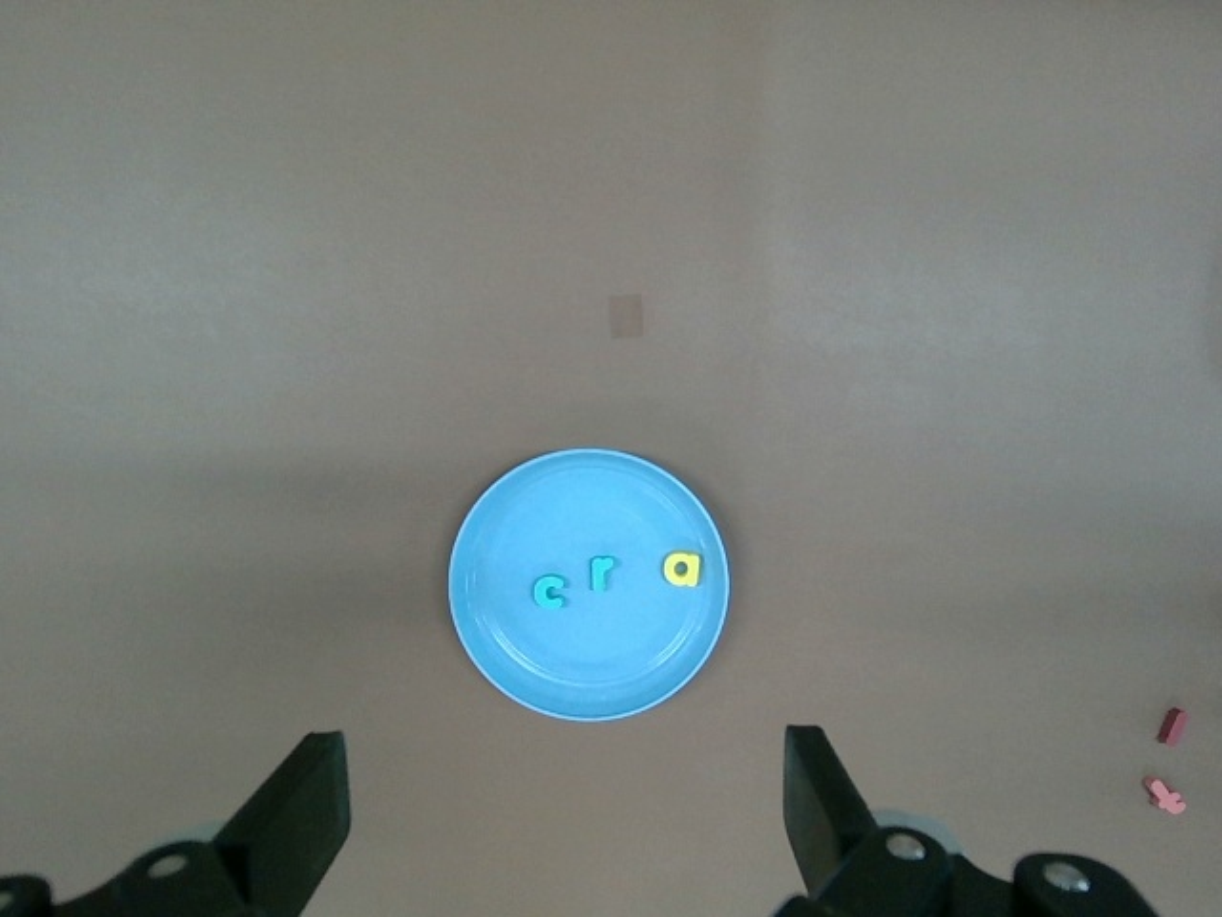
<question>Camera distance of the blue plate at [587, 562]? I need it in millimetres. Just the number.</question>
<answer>543</answer>
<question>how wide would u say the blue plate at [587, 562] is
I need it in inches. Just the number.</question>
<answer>7.8</answer>
